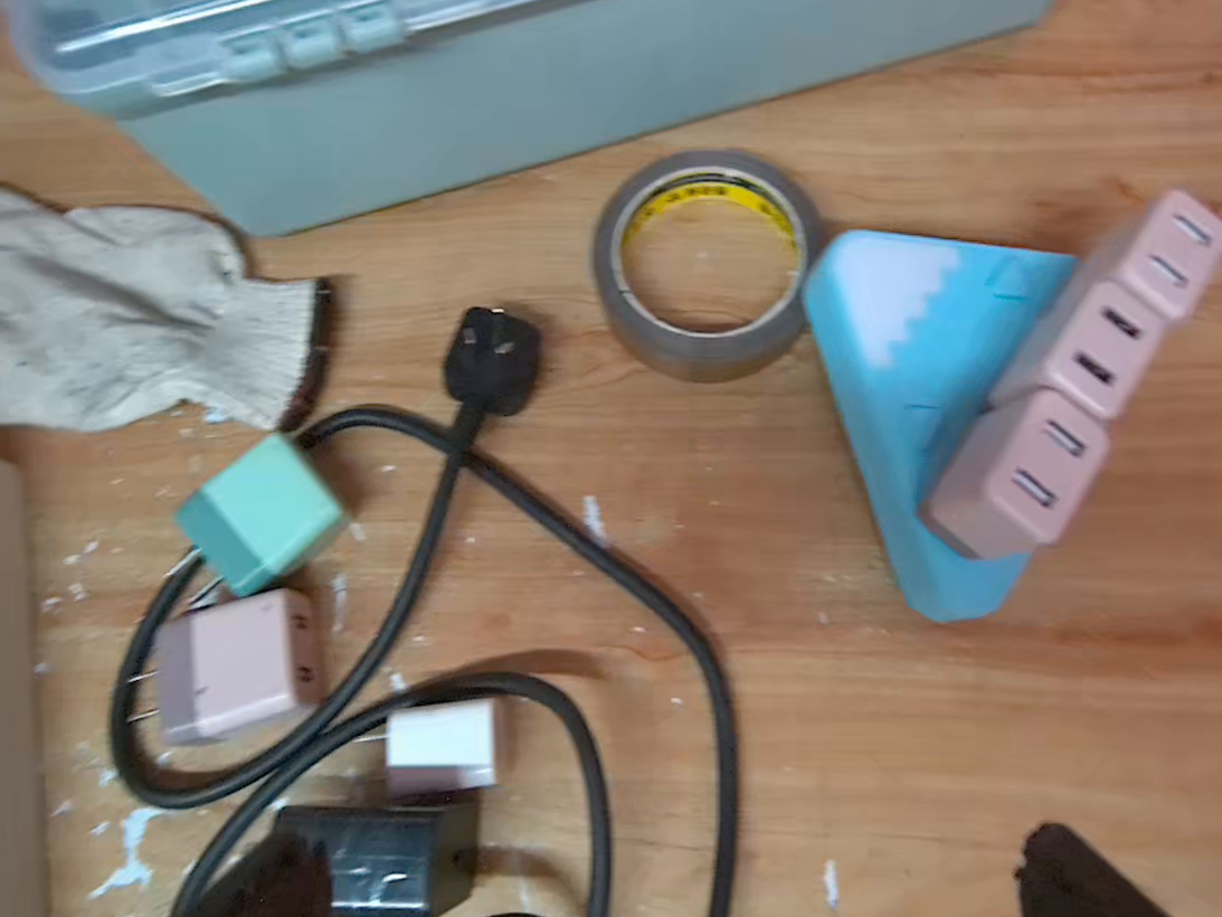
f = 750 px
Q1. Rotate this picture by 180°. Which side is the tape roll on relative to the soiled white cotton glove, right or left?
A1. left

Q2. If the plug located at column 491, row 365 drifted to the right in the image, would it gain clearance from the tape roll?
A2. no

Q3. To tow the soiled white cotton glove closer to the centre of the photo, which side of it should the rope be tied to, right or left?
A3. right

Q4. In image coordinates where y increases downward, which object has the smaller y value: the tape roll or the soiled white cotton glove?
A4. the tape roll

